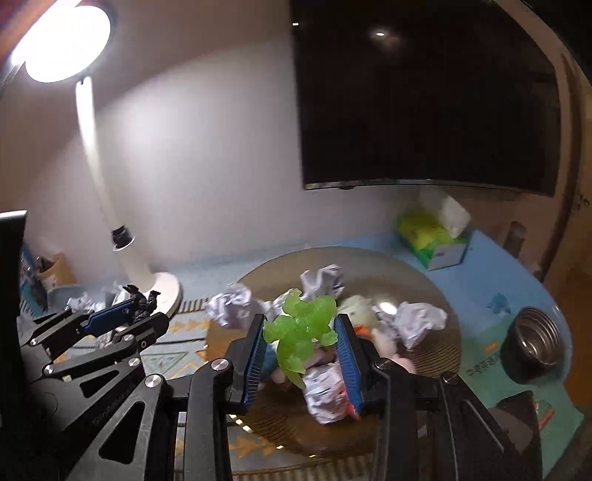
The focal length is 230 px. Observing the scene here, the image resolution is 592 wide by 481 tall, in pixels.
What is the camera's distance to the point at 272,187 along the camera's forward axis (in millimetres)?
384

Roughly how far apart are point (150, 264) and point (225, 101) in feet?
1.140

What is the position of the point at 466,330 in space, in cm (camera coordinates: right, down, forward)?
(23.7, 9.7, 24.8)

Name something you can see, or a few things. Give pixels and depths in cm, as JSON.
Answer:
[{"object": "basket", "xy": [437, 296], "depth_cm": 22.7}]

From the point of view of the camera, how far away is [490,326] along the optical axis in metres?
0.241

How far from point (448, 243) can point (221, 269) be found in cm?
42.4

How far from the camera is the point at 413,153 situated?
11.02 inches

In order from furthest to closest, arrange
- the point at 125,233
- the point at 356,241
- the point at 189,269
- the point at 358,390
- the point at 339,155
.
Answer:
the point at 356,241
the point at 189,269
the point at 125,233
the point at 339,155
the point at 358,390

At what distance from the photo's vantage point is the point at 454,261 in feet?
1.239

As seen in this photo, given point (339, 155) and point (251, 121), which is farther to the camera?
point (251, 121)

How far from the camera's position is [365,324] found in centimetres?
20.9

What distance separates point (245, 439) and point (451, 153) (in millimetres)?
487

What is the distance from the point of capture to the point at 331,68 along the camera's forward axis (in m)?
0.203

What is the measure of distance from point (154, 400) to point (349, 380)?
0.072 meters

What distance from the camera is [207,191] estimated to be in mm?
362

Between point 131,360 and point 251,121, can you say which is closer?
point 131,360

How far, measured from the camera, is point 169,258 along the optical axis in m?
0.410

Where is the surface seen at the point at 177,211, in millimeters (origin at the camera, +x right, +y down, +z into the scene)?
(-221, -92, 367)
